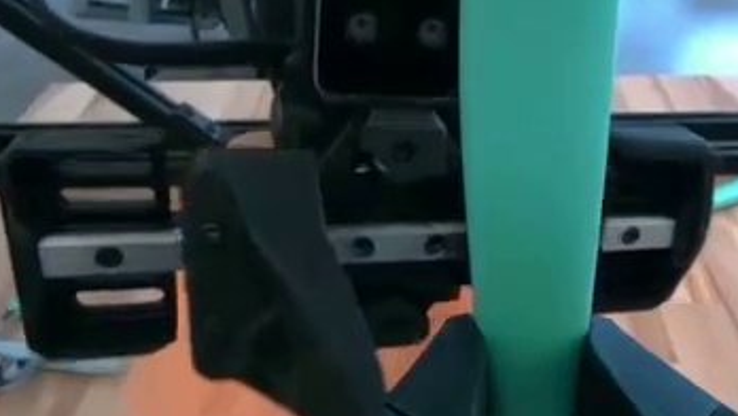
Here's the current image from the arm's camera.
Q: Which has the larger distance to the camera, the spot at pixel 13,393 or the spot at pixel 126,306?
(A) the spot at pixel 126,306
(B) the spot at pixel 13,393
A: B
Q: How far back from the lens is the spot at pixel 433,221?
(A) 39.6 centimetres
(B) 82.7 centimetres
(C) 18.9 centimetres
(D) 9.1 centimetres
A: C
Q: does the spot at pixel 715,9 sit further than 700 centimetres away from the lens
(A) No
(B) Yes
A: A
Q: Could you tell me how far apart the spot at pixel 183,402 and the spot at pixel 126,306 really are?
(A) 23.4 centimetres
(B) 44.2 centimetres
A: A
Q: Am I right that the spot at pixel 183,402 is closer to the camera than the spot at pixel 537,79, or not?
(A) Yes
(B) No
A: B
